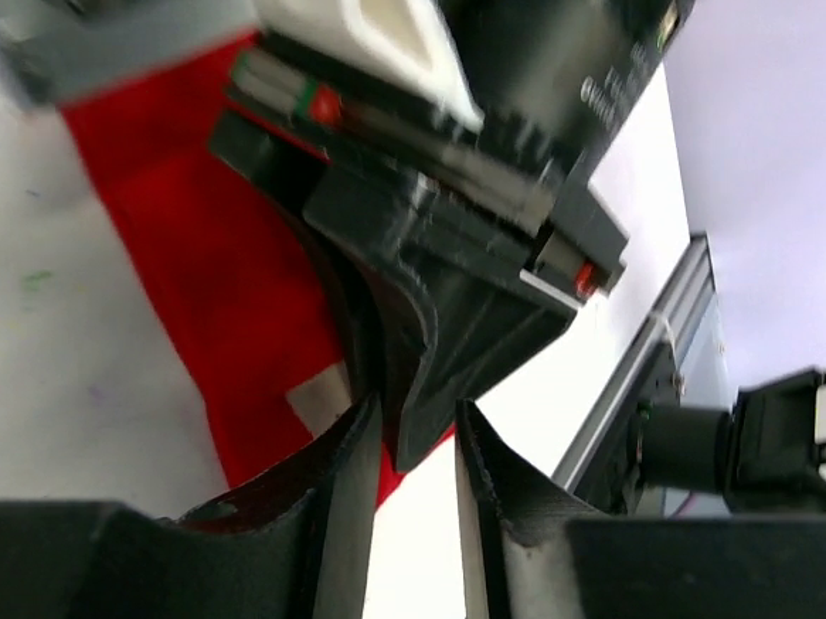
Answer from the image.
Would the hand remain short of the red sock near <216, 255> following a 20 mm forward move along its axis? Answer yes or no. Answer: yes
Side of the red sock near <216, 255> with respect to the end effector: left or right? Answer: Left, judging by the image.
